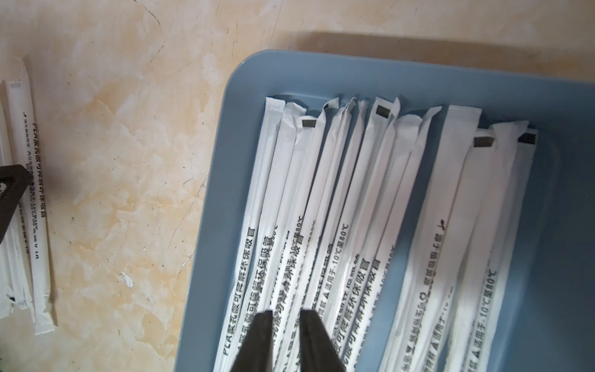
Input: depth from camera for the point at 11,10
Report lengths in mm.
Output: 254 mm or so.
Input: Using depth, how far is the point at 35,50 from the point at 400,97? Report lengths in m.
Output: That's roughly 0.350 m.
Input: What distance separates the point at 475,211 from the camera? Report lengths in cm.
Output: Somewhere near 14.5 cm.
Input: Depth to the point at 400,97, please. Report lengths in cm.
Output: I'd estimate 14.9 cm.
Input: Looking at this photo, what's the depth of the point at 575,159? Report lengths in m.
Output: Looks like 0.132 m.
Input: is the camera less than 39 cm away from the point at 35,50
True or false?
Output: True.
